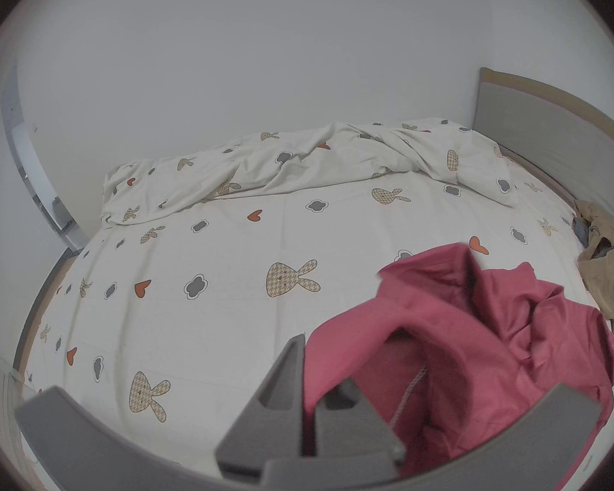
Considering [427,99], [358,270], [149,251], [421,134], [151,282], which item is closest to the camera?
[358,270]

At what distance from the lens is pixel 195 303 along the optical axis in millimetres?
249

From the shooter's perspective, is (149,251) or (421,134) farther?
(421,134)

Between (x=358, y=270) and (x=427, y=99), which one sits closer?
(x=358, y=270)

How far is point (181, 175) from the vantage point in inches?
20.94

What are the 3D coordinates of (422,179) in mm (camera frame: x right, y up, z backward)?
(302, 172, -416)

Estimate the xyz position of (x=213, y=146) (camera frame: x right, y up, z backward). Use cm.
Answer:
(-42.7, 45.4, -72.0)

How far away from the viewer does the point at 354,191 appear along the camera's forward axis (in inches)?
16.00

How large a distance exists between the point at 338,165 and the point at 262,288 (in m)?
0.363

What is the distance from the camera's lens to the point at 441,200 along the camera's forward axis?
347 mm

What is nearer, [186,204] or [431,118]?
[186,204]

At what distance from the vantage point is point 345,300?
22.7cm

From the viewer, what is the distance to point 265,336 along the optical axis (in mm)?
206

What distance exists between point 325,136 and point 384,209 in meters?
0.310

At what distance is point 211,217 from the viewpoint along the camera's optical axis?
419 millimetres

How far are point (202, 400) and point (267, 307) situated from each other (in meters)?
0.142

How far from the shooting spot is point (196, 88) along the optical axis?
0.547m

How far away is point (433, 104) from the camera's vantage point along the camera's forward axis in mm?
639

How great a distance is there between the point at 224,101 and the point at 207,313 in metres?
0.815

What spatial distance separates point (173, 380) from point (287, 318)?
173 mm

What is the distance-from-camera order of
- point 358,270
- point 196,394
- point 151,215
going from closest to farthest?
point 196,394 → point 358,270 → point 151,215

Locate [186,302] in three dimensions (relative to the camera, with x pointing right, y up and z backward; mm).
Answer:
(-191, -91, -251)

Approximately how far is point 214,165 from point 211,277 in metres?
0.389
